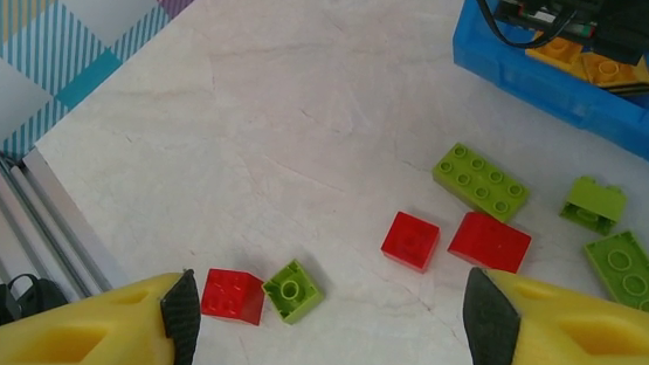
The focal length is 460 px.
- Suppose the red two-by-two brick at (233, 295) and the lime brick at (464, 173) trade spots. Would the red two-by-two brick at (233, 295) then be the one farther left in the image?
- No
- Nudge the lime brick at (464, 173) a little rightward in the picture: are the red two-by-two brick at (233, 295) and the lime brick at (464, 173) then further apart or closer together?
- Further apart
